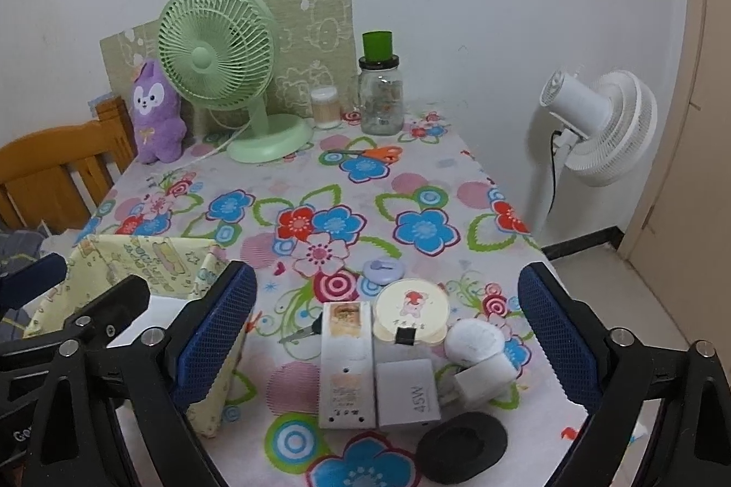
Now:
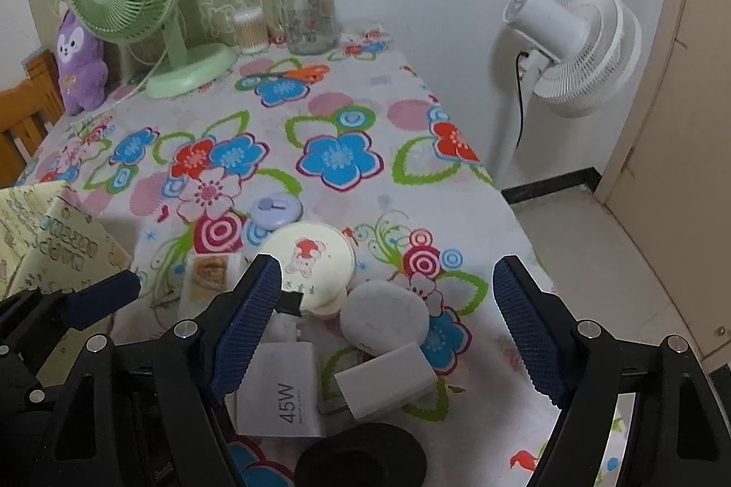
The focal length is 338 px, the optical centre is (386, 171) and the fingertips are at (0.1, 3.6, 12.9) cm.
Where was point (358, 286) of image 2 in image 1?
[454, 323]
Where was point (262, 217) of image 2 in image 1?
[374, 274]
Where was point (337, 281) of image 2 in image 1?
[440, 320]
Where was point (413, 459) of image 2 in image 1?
[499, 434]
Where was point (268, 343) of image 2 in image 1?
[397, 361]
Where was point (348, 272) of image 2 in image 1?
[446, 314]
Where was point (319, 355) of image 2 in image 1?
[433, 368]
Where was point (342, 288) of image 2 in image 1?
[443, 325]
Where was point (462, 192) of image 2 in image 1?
[519, 256]
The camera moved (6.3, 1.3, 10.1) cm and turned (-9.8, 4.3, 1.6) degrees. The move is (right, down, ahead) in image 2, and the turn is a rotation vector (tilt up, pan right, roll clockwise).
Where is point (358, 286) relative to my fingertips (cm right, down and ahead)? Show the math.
In image 1: (454, 323)
Lens distortion: too large to triangulate
Depth by eye ≈ 20.5 cm
Right of the camera ≈ -1.8 cm
Down from the camera ≈ 7.3 cm
From the fingertips = (right, down, depth) - fingertips = (-1.8, 7.3, 20.5) - (0.1, 3.6, 12.9) = (-1.9, 3.7, 7.6) cm
Between the fingers? no
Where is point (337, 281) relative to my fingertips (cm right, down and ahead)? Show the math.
In image 1: (440, 320)
Lens distortion: too large to triangulate
Depth by eye ≈ 21.7 cm
Right of the camera ≈ -3.2 cm
Down from the camera ≈ 7.4 cm
From the fingertips = (right, down, depth) - fingertips = (-3.2, 7.4, 21.7) - (0.1, 3.6, 12.9) = (-3.3, 3.8, 8.8) cm
Between the fingers? no
